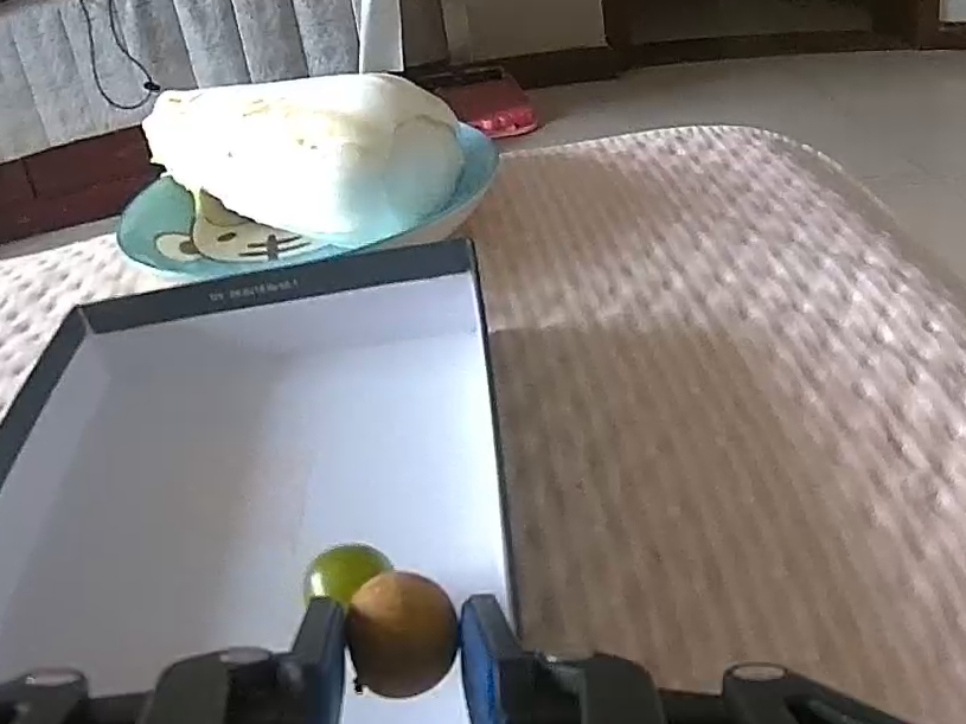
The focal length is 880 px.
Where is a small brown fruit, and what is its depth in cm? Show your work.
Position in the image: (404, 628)
Opposite edges: (401, 571), (401, 698)
Size in the image = 698 − 571 = 127 px
True size ≈ 2.0 cm
Depth = focal length × true size / size in the image = 880 × 2.0 / 127 = 13.9 cm
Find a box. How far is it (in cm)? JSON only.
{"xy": [193, 436], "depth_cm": 33.3}
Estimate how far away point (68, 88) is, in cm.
163.9
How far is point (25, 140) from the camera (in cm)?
170.5
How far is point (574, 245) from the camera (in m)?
0.411
